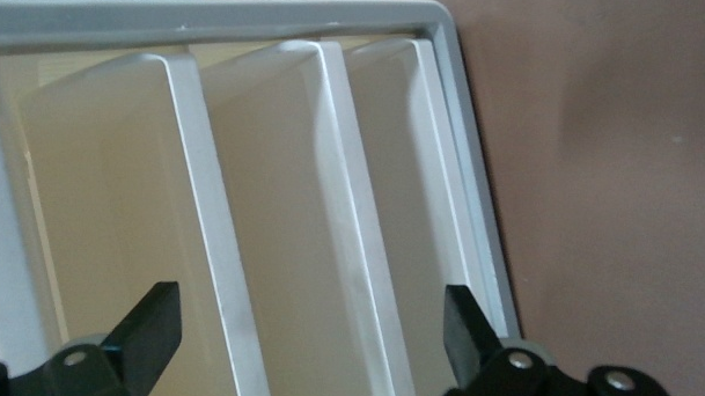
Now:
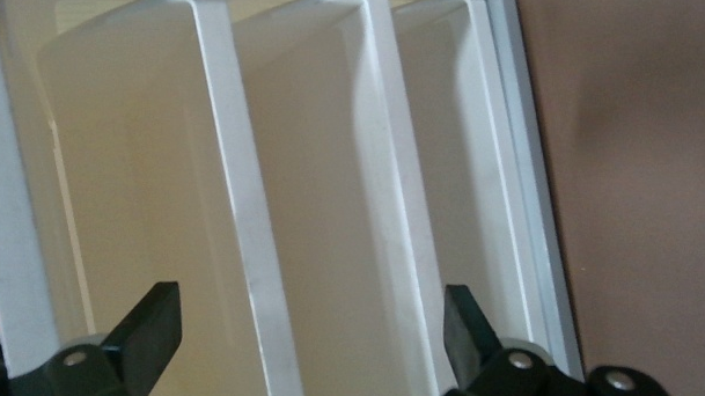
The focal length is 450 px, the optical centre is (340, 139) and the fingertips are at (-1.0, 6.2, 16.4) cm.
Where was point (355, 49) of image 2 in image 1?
[314, 88]
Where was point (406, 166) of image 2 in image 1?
[361, 196]
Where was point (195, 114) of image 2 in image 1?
[169, 154]
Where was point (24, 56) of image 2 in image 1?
[10, 107]
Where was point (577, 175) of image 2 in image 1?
[517, 194]
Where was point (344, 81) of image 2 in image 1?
[305, 117]
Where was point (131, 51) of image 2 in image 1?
[108, 96]
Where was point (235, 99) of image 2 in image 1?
[205, 143]
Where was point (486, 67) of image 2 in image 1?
[433, 99]
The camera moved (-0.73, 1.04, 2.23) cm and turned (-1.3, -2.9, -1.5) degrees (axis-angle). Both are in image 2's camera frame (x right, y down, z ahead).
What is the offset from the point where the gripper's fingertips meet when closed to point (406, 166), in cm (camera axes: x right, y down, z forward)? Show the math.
Match in image 1: (361, 196)
Lens distortion: small
Without the rotation = (361, 196) rotated by (1.3, 2.9, 1.5) degrees = (382, 187)
Disparity in x = 382 - 406 = -24 px
Pixels from centre = 382 - 340 = 42 px
Depth = (focal length * move right - pixels from centre * move ahead) / disparity = (450 * (-0.73) - 42 * 2.23) / (-24) = (-328.5 - 93.66) / (-24) = -422.16 / (-24) = 17.6 cm
Right of the camera = (x - centre x) * depth / focal length = (406 - 340) * 17.6 / 450 = 2.6 cm
Down from the camera = (y - centre y) * depth / focal length = (166 - 139) * 17.6 / 450 = 1.1 cm
Offset = (right, down, depth) - fingertips = (2.6, 1.1, 17.6) - (-1.0, 6.2, 16.4) = (3.6, -5.1, 1.2) cm
Between the fingers? no
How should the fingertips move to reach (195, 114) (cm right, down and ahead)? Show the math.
Match in image 1: (169, 154)
Lens distortion: small
Without the rotation = (169, 154) rotated by (1.3, 2.9, 1.5) degrees = (194, 140)
Disparity in y = 140 - 114 = 26 px
Pixels from centre = 140 - 139 = 1 px
Depth = (focal length * move down - pixels from centre * move ahead) / disparity = (450 * 1.04 - 1 * 2.23) / 26 = (468 - 2.23) / 26 = 465.77 / 26 = 17.9 cm
Right of the camera = (x - centre x) * depth / focal length = (195 - 340) * 17.9 / 450 = -5.8 cm
Down from the camera = (y - centre y) * depth / focal length = (114 - 139) * 17.9 / 450 = -1.0 cm
Offset = (right, down, depth) - fingertips = (-5.8, -1.0, 17.9) - (-1.0, 6.2, 16.4) = (-4.8, -7.2, 1.5) cm
Between the fingers? no
